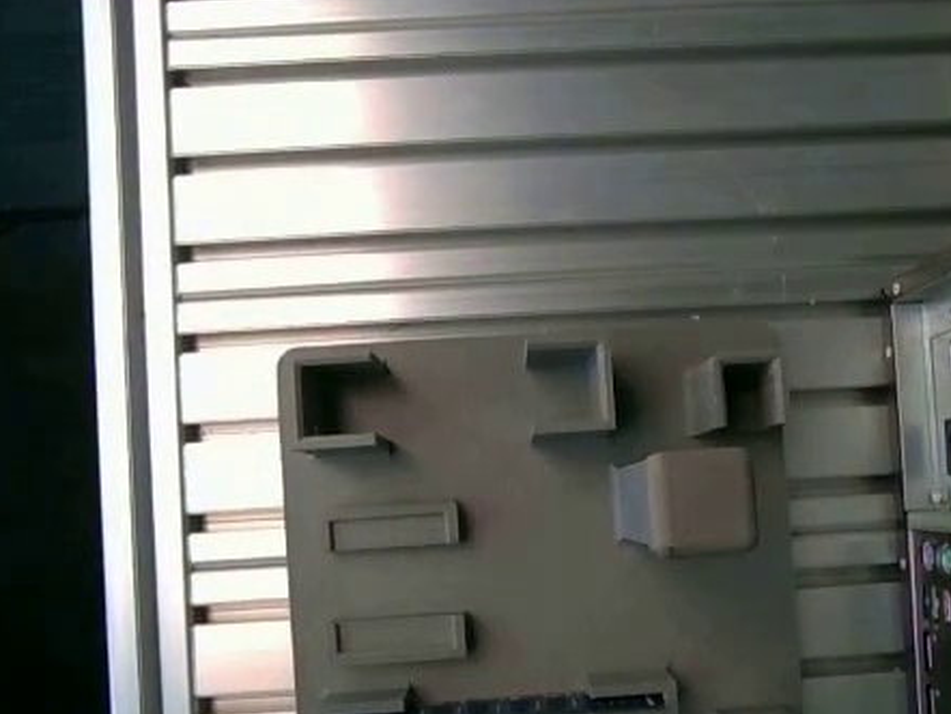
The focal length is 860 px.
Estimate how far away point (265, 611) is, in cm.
37.3
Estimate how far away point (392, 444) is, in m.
0.367
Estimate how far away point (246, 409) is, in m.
0.375
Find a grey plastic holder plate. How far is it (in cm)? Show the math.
Location: (487, 622)
Endpoints: (291, 588), (787, 554)
Size in the image = √((787 − 291)² + (588 − 554)²) = 497 px
Real size ≈ 21.5 cm
Depth = focal length × real size / size in the image = 860 × 21.5 / 497 = 37.2 cm
